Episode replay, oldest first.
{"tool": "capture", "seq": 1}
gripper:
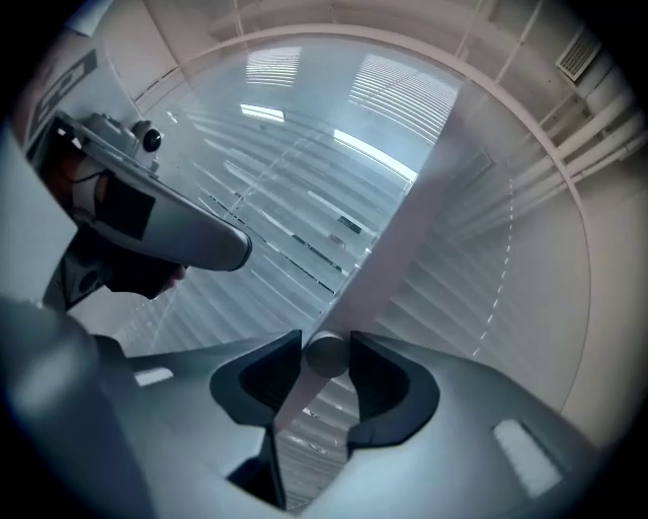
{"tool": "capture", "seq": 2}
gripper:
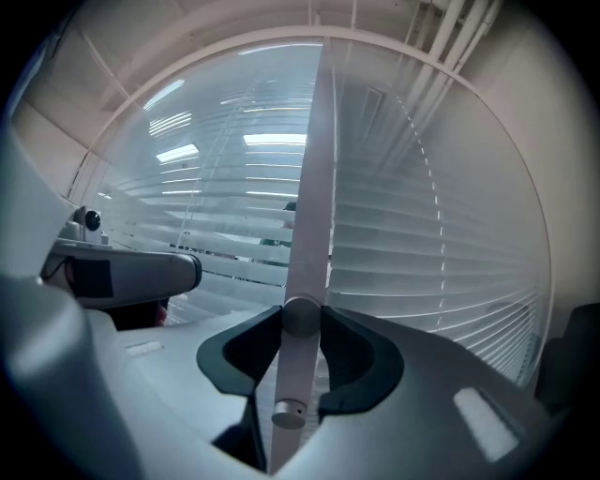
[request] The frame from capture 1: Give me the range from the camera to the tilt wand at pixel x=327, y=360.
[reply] 0.091 m
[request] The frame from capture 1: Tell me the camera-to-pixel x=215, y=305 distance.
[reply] 0.143 m
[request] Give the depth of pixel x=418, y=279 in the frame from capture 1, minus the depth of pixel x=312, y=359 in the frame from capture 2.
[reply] 0.059 m
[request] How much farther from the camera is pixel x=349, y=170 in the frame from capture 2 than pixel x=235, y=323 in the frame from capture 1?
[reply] 0.026 m
